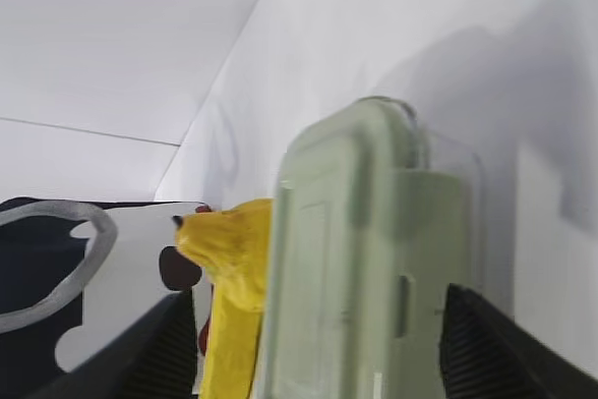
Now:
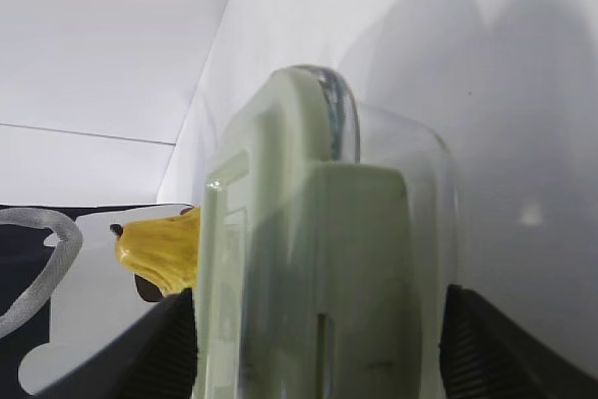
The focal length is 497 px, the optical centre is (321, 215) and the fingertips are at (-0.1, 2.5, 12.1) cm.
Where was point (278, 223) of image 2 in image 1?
[363, 213]
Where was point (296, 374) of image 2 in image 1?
[383, 316]
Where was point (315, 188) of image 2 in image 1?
[400, 188]
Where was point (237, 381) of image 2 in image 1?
[322, 329]
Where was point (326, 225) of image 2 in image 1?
[408, 214]
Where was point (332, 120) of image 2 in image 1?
[410, 139]
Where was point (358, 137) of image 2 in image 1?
[429, 152]
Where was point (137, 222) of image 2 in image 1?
[194, 215]
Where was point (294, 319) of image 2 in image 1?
[382, 279]
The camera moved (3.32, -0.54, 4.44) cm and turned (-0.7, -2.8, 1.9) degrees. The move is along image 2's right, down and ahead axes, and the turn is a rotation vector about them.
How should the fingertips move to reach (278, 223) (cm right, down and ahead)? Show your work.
In image 1: (363, 213)
Lens distortion: small
With the camera's turn undone = (363, 213) rotated by (0.7, 2.8, -1.9) degrees = (387, 205)
Disparity in x = 387 - 278 = 109 px
Pixels from centre = 387 - 321 = 66 px
Depth = (focal length * move right - pixels from centre * move ahead) / disparity = (497 * 3.32 - 66 * 4.44) / 109 = (1650.04 - 293.04) / 109 = 1357 / 109 = 12.4 cm
Right of the camera = (x - centre x) * depth / focal length = (278 - 321) * 12.4 / 497 = -1.1 cm
Down from the camera = (y - centre y) * depth / focal length = (223 - 215) * 12.4 / 497 = 0.2 cm
From the fingertips = (right, down, depth) - fingertips = (-1.1, 0.2, 12.4) - (-0.1, 2.5, 12.1) = (-1.0, -2.3, 0.3) cm
Would closing now pinch that exact spot? no
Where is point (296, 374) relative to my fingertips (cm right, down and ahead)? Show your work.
In image 1: (383, 316)
Lens distortion: small
With the camera's turn undone = (383, 316) rotated by (0.7, 2.8, -1.9) degrees = (411, 308)
Disparity in x = 411 - 296 = 115 px
Pixels from centre = 411 - 321 = 90 px
Depth = (focal length * move right - pixels from centre * move ahead) / disparity = (497 * 3.32 - 90 * 4.44) / 115 = (1650.04 - 399.6) / 115 = 1250.44 / 115 = 10.9 cm
Right of the camera = (x - centre x) * depth / focal length = (296 - 321) * 10.9 / 497 = -0.5 cm
Down from the camera = (y - centre y) * depth / focal length = (374 - 215) * 10.9 / 497 = 3.5 cm
From the fingertips = (right, down, depth) - fingertips = (-0.5, 3.5, 10.9) - (-0.1, 2.5, 12.1) = (-0.4, 1.0, -1.2) cm
Would closing now pinch that exact spot? yes
